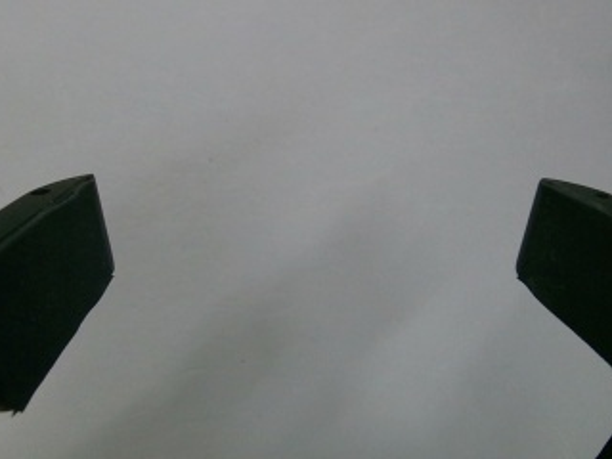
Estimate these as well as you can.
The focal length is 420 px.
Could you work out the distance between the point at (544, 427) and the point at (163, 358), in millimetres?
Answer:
135mm
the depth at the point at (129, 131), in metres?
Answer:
0.19m
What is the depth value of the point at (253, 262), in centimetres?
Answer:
16cm
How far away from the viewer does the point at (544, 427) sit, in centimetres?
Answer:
15cm
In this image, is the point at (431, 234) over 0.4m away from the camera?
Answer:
no
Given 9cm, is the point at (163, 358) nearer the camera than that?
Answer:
no
